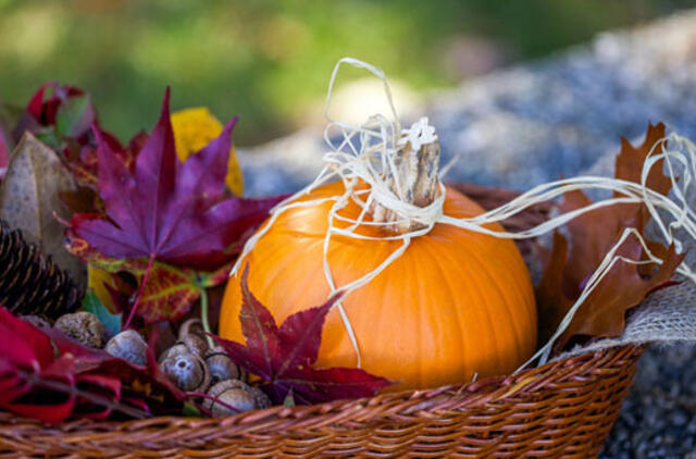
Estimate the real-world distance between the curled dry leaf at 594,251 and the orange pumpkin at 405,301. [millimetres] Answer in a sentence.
The distance from the curled dry leaf at 594,251 to the orange pumpkin at 405,301 is 110 mm.
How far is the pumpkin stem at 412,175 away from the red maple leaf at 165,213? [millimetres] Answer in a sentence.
Taking depth into account, the pumpkin stem at 412,175 and the red maple leaf at 165,213 are 111 mm apart.
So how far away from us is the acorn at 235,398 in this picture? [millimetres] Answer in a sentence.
In camera coordinates, the acorn at 235,398 has a depth of 436 mm.
